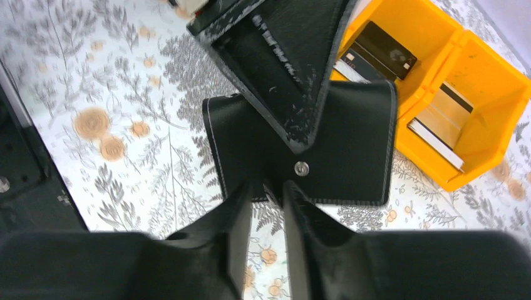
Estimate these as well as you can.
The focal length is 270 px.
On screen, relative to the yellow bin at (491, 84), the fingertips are lower.
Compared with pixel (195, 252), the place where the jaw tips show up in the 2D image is higher.
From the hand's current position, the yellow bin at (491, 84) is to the right.
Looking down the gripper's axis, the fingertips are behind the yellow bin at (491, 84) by 23.8 cm.
